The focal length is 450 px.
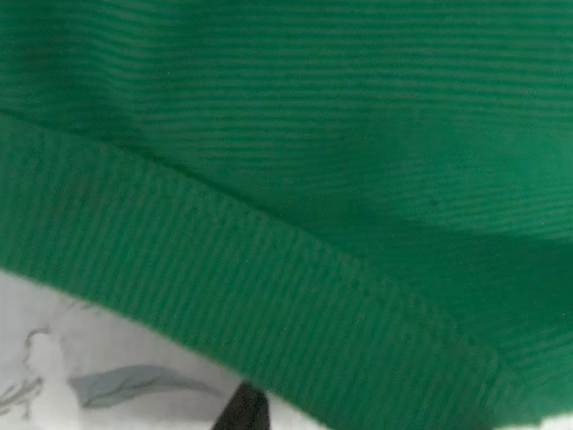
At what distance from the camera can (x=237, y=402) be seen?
0.092 metres

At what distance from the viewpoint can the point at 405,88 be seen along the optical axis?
0.229 ft

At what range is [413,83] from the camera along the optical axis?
6.9cm

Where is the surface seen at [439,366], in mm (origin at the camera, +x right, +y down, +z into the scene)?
(26, 24, 78)

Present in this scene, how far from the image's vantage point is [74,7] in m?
0.071

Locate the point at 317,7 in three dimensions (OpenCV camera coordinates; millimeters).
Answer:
(5, -31, 67)

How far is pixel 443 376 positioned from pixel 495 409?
0.42 inches

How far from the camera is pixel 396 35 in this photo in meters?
0.067

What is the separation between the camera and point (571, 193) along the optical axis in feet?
0.243

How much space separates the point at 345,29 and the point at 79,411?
0.091 metres

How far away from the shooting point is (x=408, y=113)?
0.072 metres

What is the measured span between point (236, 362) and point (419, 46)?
2.31 inches

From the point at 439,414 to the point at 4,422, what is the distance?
8.8cm

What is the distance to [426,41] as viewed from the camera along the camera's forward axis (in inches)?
2.61

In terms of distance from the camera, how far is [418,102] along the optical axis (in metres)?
0.070

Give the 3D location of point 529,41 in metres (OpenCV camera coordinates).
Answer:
(0.038, -0.026, 0.063)

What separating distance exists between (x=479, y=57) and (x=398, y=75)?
0.013 meters
